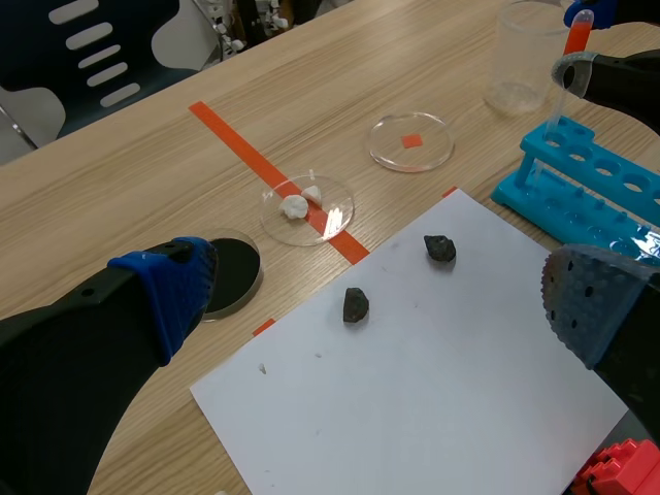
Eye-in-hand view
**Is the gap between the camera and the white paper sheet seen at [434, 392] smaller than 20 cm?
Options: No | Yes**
No

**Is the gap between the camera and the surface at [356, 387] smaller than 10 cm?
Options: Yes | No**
No

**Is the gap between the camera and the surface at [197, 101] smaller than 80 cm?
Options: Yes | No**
Yes

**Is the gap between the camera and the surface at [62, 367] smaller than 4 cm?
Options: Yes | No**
No

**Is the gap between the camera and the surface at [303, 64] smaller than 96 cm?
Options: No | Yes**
Yes

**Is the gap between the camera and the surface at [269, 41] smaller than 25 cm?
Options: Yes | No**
No

